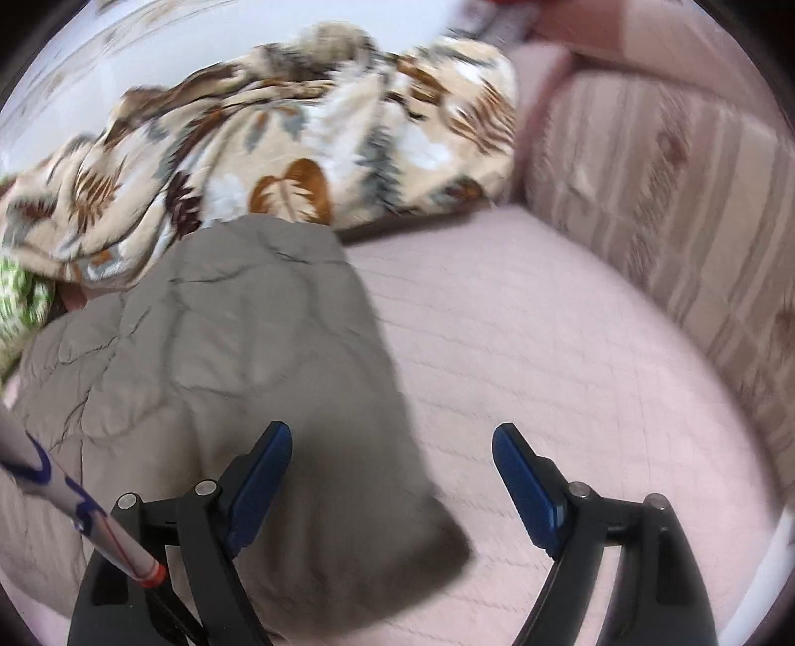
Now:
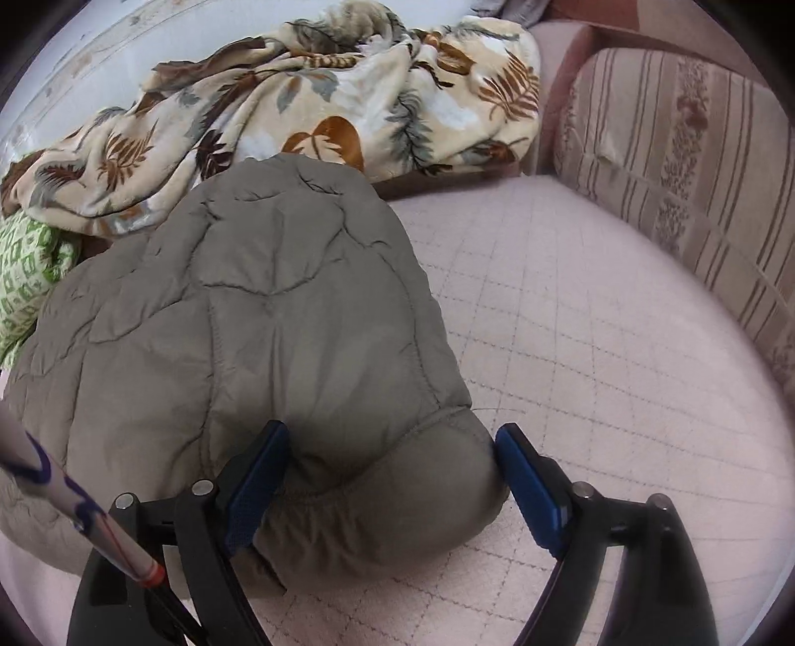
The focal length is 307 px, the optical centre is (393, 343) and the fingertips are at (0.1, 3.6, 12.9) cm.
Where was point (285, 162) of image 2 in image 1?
[252, 227]
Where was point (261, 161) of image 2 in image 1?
[228, 224]
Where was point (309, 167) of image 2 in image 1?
[277, 230]
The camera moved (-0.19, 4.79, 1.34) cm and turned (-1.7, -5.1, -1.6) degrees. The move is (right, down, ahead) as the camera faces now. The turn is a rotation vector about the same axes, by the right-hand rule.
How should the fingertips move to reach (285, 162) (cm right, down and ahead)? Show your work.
In image 1: (252, 227)
Lens distortion: too large to triangulate
Depth ≈ 21.0 cm
Right of the camera ≈ -8.9 cm
Down from the camera ≈ -15.0 cm
Offset = (right, down, depth) - fingertips = (-8.9, -15.0, 21.0) - (0.1, 3.6, 12.9) = (-9.0, -18.6, 8.1) cm
Would the fingertips close on that exact spot? no
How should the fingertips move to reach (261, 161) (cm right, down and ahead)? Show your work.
In image 1: (228, 224)
Lens distortion: too large to triangulate
Depth ≈ 20.7 cm
Right of the camera ≈ -11.1 cm
Down from the camera ≈ -15.3 cm
Offset = (right, down, depth) - fingertips = (-11.1, -15.3, 20.7) - (0.1, 3.6, 12.9) = (-11.2, -18.9, 7.8) cm
Would the fingertips close on that exact spot? no
